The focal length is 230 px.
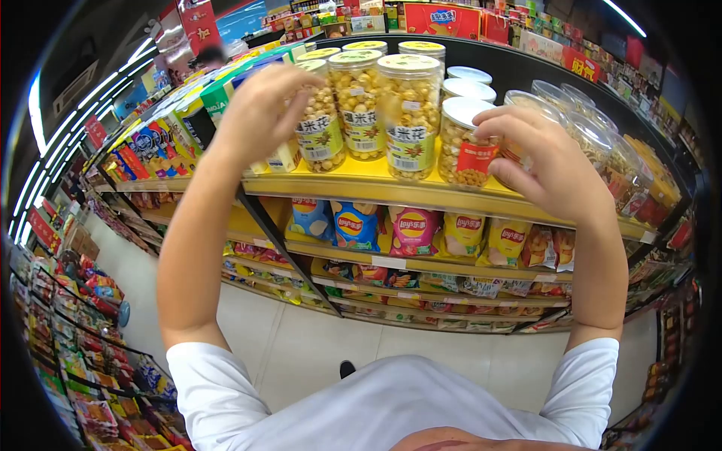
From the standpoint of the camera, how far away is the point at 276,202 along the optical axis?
2.400 ft

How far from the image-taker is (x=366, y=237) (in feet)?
1.93

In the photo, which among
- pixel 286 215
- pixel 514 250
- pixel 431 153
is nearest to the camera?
pixel 431 153

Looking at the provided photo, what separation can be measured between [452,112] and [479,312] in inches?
38.72

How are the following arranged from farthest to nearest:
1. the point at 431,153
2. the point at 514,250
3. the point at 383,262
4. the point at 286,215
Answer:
the point at 286,215 → the point at 383,262 → the point at 514,250 → the point at 431,153

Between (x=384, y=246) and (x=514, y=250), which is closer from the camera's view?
(x=514, y=250)

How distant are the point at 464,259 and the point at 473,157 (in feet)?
1.17

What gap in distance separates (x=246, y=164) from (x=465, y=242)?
516mm

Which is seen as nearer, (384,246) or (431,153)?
(431,153)

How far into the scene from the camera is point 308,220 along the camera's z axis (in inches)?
24.78

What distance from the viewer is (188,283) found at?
0.20 metres

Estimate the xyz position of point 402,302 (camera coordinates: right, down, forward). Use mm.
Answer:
(209, 370, 1076)

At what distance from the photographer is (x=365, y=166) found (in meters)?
0.43

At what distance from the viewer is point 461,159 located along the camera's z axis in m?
0.32

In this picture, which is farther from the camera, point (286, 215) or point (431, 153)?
point (286, 215)

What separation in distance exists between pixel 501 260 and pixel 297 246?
597mm

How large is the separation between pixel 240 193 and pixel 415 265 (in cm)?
49.1

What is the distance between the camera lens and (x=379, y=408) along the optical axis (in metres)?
0.23

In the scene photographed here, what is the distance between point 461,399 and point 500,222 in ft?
1.36

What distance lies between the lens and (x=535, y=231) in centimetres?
52.9

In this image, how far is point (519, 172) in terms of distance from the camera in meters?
0.18

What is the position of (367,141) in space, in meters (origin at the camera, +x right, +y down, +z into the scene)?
(0.014, -0.154, 0.394)

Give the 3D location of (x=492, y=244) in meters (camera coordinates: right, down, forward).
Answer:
(0.339, 0.044, 0.518)
